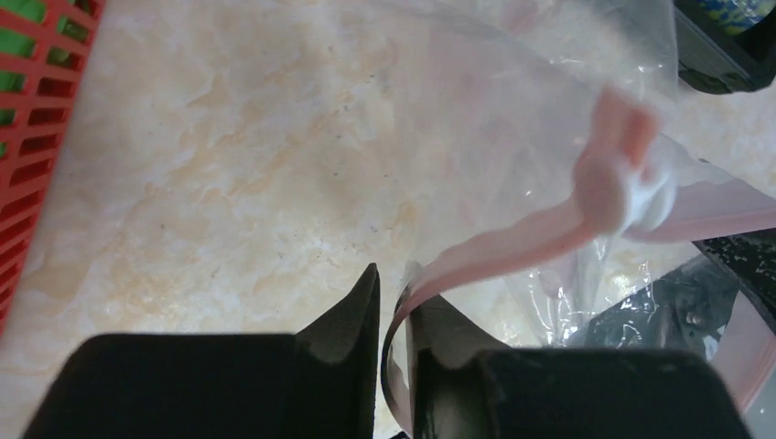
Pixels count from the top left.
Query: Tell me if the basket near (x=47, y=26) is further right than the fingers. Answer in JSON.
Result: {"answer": false}
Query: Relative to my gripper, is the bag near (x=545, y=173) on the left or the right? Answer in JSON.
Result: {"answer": "right"}
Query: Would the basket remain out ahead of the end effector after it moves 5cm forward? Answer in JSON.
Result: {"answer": true}
